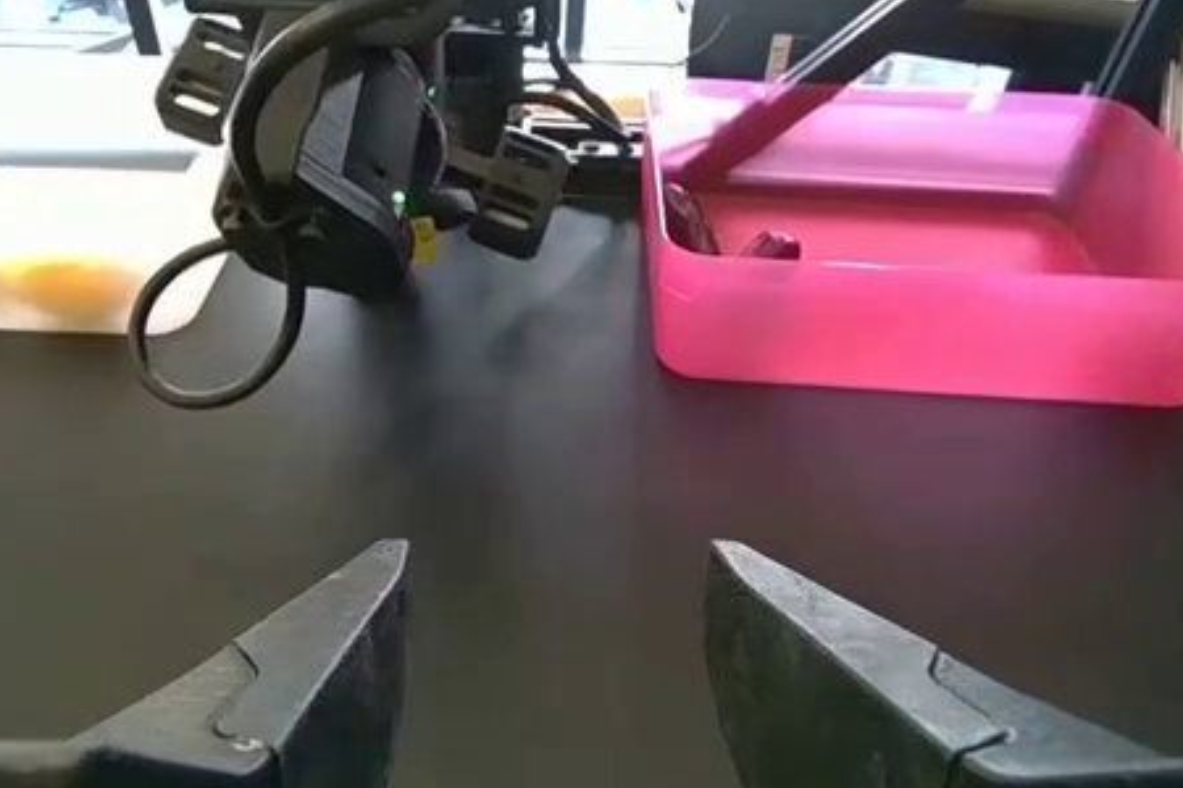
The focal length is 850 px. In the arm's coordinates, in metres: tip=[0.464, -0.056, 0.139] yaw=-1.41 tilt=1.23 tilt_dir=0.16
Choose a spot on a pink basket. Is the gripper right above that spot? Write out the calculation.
Pink basket: at (1152, 290)
Going straight down, the gripper lands: below the image
Gap right in the image ≈ 0.242 m
Gap up in the image ≈ 0.208 m
Image right, in the arm's axes = (cos(yaw), sin(yaw)) = (cos(-1.41), sin(-1.41)) = (0.160, -0.987)
Image up, in the arm's axes = (-sin(yaw), cos(yaw)) = (0.987, 0.160)
Move = gap right × image right + gap up × image up = 0.242 × (0.160, -0.987) + 0.208 × (0.987, 0.160) = (0.244, -0.206) m
Goal = tip + move = (0.464, -0.056) + (0.244, -0.206) = (0.708, -0.262) m
Distance to move = √(0.244² + (-0.206)²) = 0.319 m
Lined up (within 0.02 m)? 0.319 ≥ 0.02, so no
